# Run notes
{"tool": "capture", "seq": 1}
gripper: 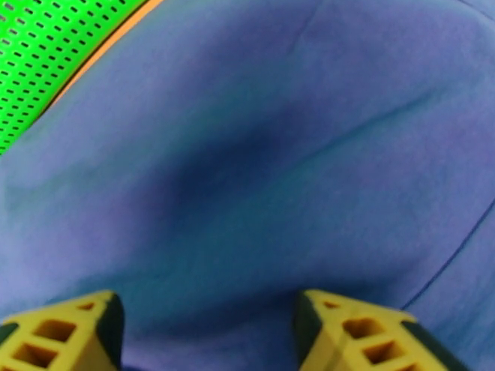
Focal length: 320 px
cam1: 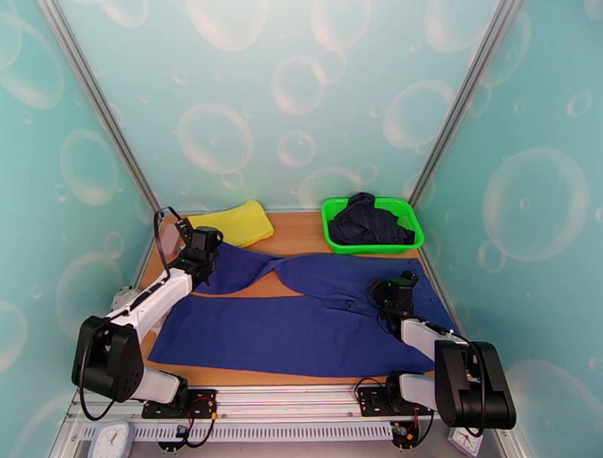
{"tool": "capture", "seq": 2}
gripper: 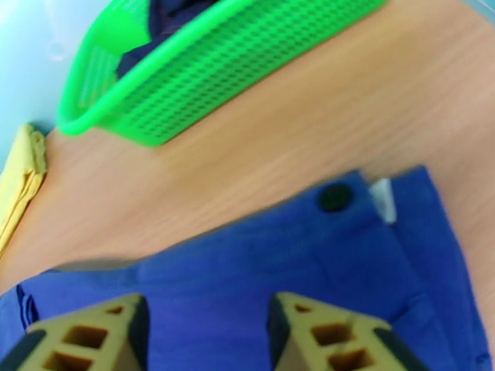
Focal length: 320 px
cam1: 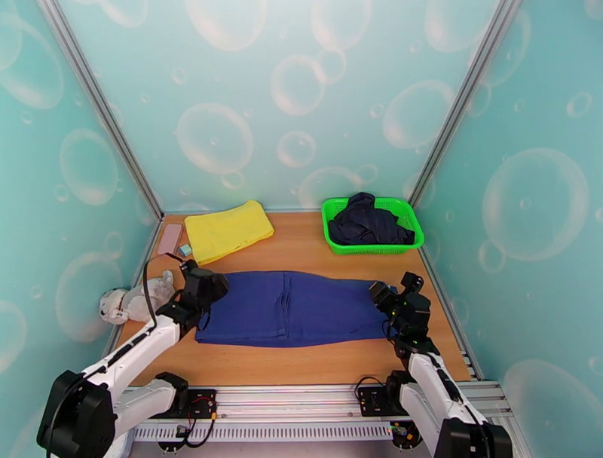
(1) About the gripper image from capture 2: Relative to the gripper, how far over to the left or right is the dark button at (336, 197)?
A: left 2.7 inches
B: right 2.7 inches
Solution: B
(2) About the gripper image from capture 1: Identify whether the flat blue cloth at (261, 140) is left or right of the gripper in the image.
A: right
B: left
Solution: A
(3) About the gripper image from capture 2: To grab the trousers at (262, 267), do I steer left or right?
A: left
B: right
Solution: B
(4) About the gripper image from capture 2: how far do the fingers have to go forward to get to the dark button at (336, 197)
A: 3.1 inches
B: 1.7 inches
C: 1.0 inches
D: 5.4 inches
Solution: A
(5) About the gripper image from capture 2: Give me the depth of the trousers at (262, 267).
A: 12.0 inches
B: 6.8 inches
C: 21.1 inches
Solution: B
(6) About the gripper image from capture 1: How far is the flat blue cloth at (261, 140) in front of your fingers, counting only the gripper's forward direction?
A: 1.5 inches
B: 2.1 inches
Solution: B
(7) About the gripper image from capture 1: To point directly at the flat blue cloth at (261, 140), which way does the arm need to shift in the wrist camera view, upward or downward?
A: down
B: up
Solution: B
